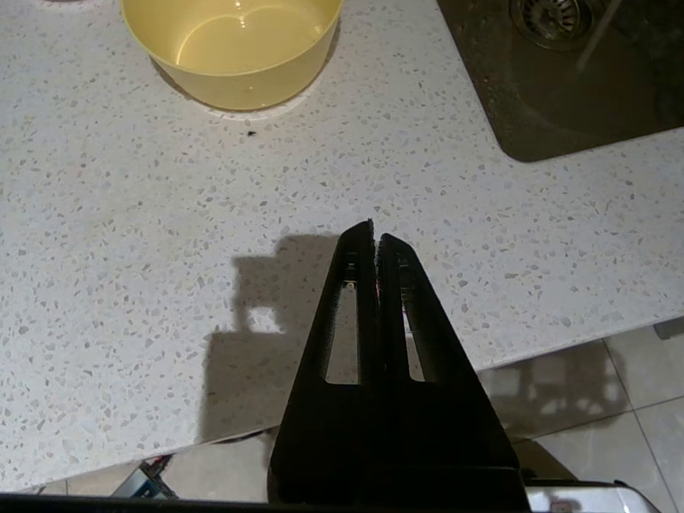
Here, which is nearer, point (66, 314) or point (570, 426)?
point (66, 314)

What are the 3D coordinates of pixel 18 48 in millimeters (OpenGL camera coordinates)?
(-208, 134, -298)

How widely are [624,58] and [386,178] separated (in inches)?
6.46

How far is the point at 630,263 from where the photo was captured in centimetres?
25.1

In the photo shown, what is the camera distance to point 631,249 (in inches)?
9.96

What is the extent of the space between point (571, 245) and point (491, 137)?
0.244 ft

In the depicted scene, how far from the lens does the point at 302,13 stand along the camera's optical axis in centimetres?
29.9

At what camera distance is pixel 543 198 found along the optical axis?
26.2cm

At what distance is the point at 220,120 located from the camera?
0.918 ft

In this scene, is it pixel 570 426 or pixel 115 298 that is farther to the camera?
pixel 570 426

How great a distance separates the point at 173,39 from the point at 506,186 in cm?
21.6

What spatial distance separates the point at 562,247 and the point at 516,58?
0.121m

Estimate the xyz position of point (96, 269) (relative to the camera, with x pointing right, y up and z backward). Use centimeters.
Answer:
(-13.1, -0.7, -25.0)

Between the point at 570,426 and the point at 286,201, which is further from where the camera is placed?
the point at 570,426

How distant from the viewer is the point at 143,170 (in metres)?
0.269

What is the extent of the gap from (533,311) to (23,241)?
27.4cm

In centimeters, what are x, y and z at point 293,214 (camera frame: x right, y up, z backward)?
(-2.7, 2.3, -26.0)

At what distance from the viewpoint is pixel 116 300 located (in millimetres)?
244

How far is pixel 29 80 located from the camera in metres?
0.290

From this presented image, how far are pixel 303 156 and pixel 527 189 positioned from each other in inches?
4.91

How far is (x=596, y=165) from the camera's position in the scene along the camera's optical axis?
0.268 meters
